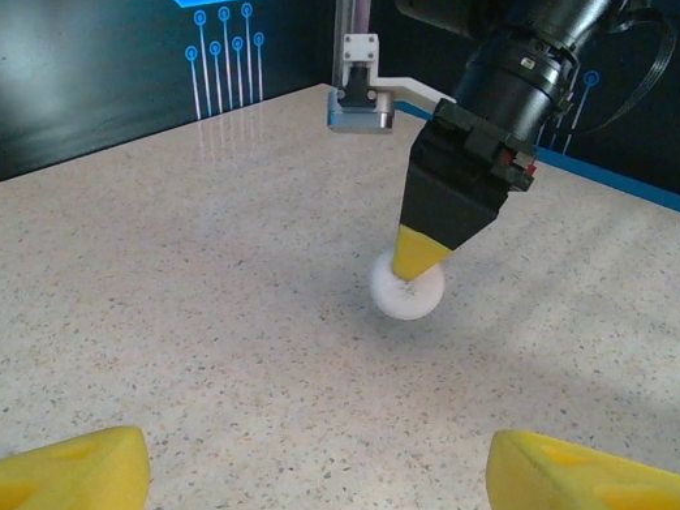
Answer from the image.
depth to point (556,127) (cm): 66.6
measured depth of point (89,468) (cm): 7.0
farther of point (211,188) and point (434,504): point (211,188)
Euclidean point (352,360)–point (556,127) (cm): 47.4
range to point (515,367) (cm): 35.9
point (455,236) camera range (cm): 30.1
